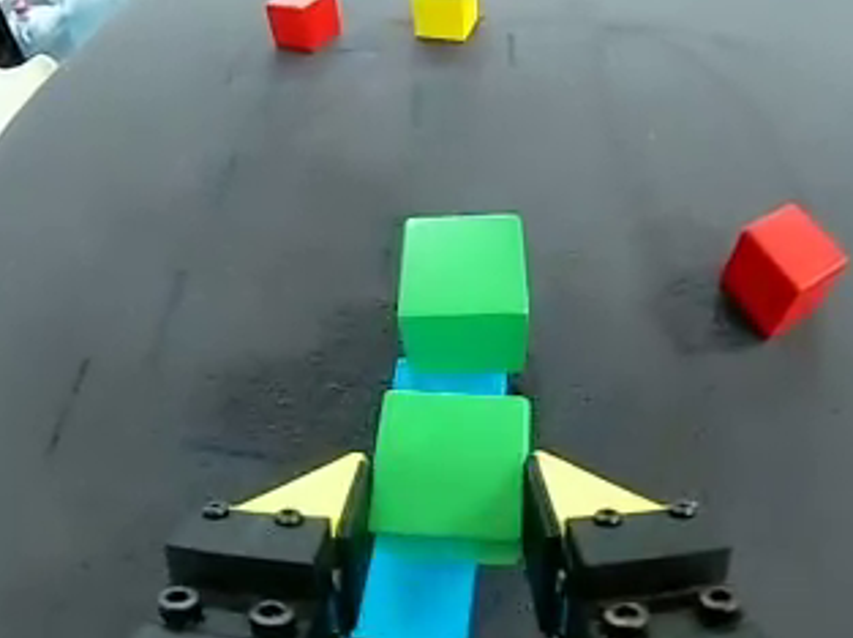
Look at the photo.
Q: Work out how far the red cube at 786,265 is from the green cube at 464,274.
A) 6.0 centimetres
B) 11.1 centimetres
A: B)
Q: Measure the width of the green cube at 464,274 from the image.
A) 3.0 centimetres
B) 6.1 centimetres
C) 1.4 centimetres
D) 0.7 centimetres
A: A)
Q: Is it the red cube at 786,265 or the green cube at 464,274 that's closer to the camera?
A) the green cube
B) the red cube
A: A)
